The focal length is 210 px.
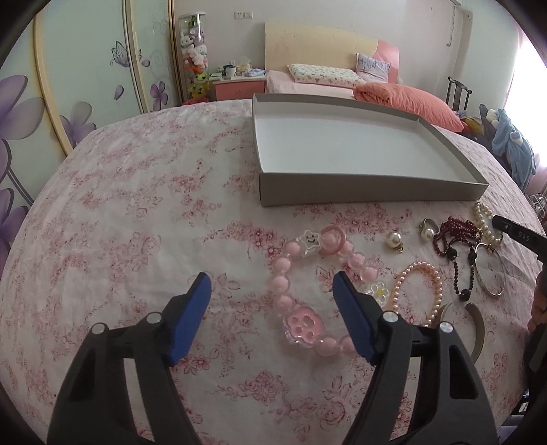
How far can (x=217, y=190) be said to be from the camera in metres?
0.187

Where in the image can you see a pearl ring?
(427, 229)

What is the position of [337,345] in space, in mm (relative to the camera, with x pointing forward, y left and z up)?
(103, -38, -71)

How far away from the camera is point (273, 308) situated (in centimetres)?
12.3

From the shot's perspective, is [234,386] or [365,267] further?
[365,267]

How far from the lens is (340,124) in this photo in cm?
28.4

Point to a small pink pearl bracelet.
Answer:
(420, 267)

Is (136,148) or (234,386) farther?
(136,148)

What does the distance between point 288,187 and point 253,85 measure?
71.93 inches

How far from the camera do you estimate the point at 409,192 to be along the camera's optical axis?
17.5 cm

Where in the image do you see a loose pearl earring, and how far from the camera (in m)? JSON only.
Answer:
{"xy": [393, 240], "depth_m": 0.148}

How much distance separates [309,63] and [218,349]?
89.40 inches

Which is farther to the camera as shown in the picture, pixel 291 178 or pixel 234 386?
pixel 291 178

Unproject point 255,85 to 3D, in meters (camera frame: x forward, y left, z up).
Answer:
(1.544, 0.148, 1.205)

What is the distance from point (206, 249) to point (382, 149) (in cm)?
25.5

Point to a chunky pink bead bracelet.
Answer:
(284, 279)

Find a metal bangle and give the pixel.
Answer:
(492, 270)

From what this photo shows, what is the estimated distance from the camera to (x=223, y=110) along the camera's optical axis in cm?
31.6

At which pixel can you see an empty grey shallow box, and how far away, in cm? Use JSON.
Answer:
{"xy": [359, 187], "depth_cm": 16.4}

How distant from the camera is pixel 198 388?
8.8 centimetres

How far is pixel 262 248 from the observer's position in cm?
15.0

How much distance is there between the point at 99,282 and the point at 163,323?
11.2cm

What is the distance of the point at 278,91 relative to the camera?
50.42 inches
